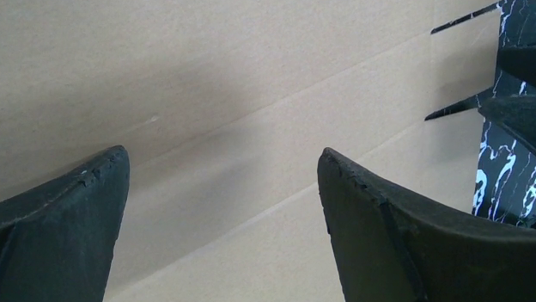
Moving straight along its axis, the tool tip reaches the level of the cardboard near <200, 33> after 3.5 cm.
The horizontal offset in the image from the tool tip to the cardboard near <200, 33> is 0.8 cm left.
